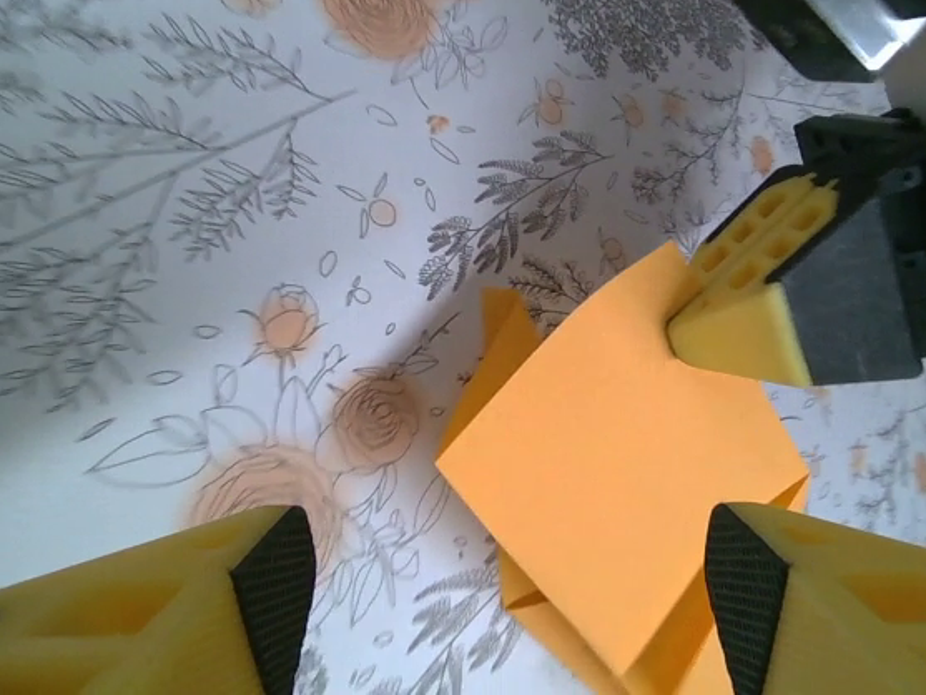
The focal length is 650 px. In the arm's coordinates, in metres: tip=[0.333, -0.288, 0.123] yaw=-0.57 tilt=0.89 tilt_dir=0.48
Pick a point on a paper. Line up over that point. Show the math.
Paper: at (625, 463)
Going straight down, the gripper lands at: (312, 514)
Offset right in the picture: about 0.085 m
Offset up in the picture: about 0.013 m
Picture right, in the arm's axes = (cos(yaw), sin(yaw)) = (cos(-0.57), sin(-0.57)) = (0.842, -0.540)
Picture up, in the arm's axes = (-sin(yaw), cos(yaw)) = (0.540, 0.842)
Move = offset right * picture right + offset up * picture up = 0.085 * (0.842, -0.540) + 0.013 * (0.540, 0.842) = (0.079, -0.035) m
Target = tip + move = (0.333, -0.288) + (0.079, -0.035) = (0.412, -0.323) m
Length of the move = sqrt(0.079^2 + (-0.035)^2) = 0.086 m
Lined up before the move (within 0.02 m)? 0.086 >= 0.02, so no
